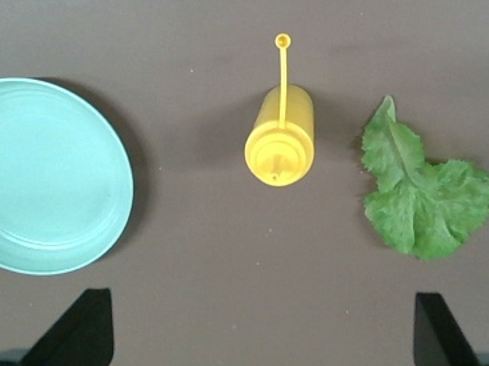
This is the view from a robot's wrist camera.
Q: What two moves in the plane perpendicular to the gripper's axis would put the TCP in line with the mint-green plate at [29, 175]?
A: 25.2 centimetres to the left and 3.7 centimetres down
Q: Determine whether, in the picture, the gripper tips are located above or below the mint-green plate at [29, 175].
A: below
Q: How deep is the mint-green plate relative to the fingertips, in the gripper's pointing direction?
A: ~33.9 centimetres
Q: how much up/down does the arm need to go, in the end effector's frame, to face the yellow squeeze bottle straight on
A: 1.9 centimetres up
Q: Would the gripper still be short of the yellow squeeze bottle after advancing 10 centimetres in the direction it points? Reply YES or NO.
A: YES
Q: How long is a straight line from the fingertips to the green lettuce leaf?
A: ~36.1 centimetres
